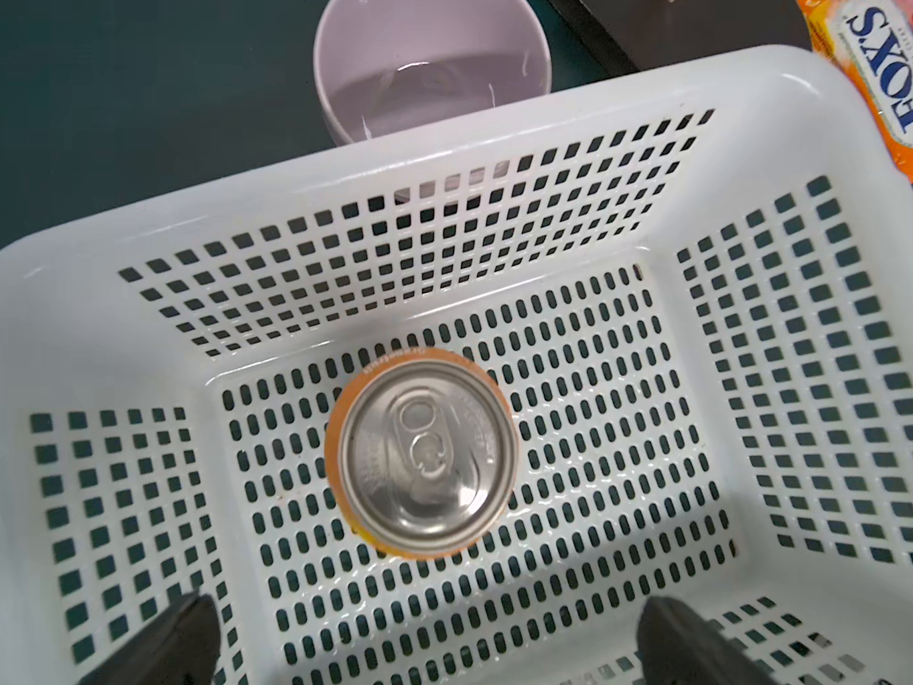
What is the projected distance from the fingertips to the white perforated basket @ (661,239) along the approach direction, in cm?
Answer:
About 20.2 cm.
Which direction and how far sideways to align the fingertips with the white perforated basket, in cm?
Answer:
Right by 13.5 cm.
